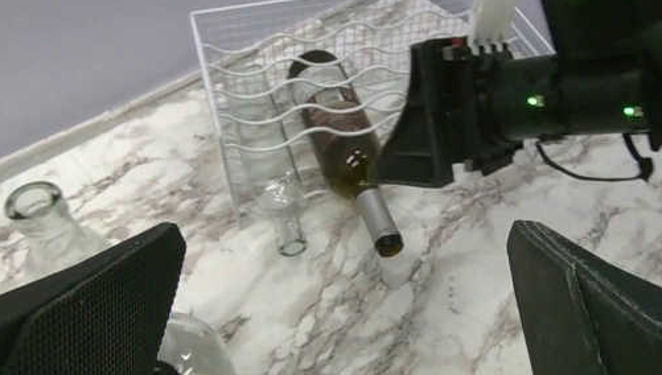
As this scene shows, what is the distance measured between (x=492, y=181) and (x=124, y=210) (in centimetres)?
42.4

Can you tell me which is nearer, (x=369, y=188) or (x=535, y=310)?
(x=535, y=310)

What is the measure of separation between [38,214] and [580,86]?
0.322 m

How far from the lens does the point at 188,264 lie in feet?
1.994

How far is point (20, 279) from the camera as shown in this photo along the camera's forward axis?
1.961 ft

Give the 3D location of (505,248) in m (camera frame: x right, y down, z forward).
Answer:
(0.191, 0.067, 0.615)

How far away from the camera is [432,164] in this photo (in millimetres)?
401

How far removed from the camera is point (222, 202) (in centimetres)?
65.8

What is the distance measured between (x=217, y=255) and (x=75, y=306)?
0.523 metres

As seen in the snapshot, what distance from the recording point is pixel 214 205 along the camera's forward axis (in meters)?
0.657

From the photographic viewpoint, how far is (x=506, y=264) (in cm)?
60.3

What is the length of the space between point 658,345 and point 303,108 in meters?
0.612

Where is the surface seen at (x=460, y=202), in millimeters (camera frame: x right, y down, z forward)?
(151, 17, 656)

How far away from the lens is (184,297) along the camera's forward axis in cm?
58.3

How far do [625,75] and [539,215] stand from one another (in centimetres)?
35.1

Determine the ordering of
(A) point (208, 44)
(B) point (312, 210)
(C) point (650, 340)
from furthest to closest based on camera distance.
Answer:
(A) point (208, 44) > (B) point (312, 210) > (C) point (650, 340)

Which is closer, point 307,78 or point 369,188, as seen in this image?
point 369,188

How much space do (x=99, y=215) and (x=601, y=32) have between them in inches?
21.41

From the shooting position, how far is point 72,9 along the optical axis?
649mm

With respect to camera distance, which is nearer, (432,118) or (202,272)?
(432,118)

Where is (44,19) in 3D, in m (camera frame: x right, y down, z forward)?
(-0.312, -0.184, 0.636)

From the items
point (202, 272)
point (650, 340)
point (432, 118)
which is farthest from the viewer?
point (202, 272)

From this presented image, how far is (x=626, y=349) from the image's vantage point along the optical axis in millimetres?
83
